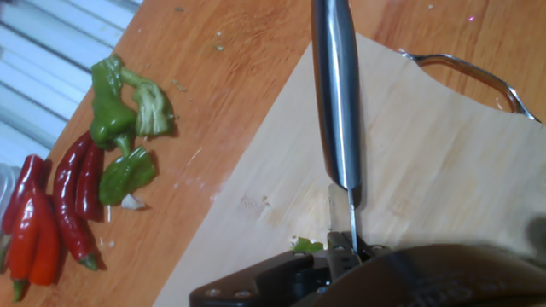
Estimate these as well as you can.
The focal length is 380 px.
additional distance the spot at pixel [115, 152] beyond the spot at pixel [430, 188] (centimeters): 4.4
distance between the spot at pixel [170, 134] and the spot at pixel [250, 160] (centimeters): 7.7
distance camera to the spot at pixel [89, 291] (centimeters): 30.4
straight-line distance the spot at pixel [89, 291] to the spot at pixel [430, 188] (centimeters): 27.1
